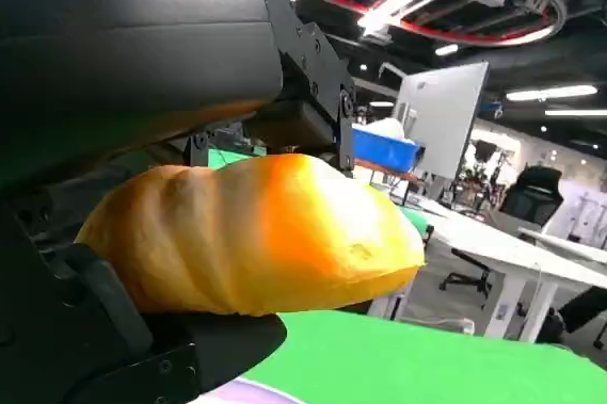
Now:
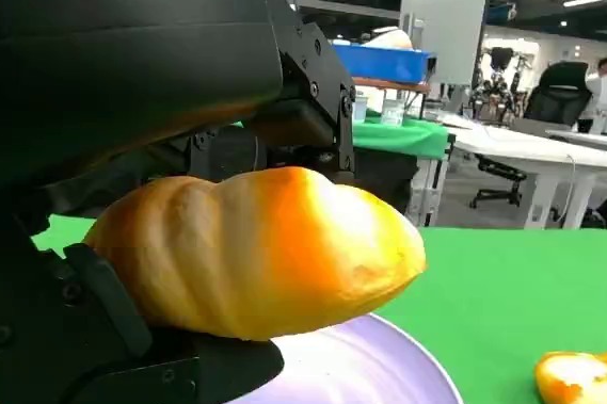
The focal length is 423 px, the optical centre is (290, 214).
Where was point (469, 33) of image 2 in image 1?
[458, 131]
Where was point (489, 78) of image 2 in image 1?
[471, 167]
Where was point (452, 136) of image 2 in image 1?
[431, 228]
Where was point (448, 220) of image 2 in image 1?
[417, 301]
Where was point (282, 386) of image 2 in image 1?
out of view
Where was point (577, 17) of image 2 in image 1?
[556, 125]
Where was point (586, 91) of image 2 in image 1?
[558, 196]
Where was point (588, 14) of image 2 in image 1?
[565, 124]
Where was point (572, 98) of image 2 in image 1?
[545, 201]
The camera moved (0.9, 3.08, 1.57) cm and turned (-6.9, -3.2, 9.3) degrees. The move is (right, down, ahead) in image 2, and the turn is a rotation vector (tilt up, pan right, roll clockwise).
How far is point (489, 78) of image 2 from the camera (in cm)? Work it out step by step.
Same point in image 1: (471, 167)
Lens distortion: small
Corrected for the turn = (471, 167) rotated by (6.9, 3.2, -9.3) degrees = (490, 80)
Shift in y = 80 - 78 = 2 px, too small to triangulate
Depth: about 473.5 cm
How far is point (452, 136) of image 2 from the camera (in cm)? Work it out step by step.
Same point in image 1: (431, 228)
Lens distortion: small
Corrected for the turn = (431, 228) rotated by (6.9, 3.2, -9.3) degrees = (455, 151)
Shift in y = 151 - 136 = 15 px
Pixels from centre = 151 - 214 = -63 px
Depth = (focal length * move down - pixels from centre * move ahead) / shift = (423 * 3.08 - (-63) * 1.57) / 15 = (1302.84 - (-98.91)) / 15 = 1401.75 / 15 = 93.5 cm
